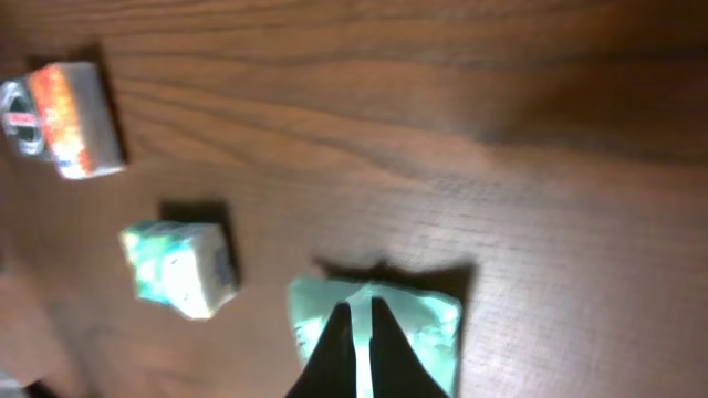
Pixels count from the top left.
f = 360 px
the spot at pixel (637, 129) distance to camera - 108 mm
the spot at pixel (256, 301) distance to camera - 224 mm
the spot at pixel (368, 72) distance to camera - 147 mm
the spot at pixel (158, 165) distance to camera - 239 mm
the spot at pixel (420, 318) distance to camera - 150 mm
the spot at pixel (239, 86) distance to camera - 184 mm
distance camera to the spot at pixel (386, 322) - 77 mm
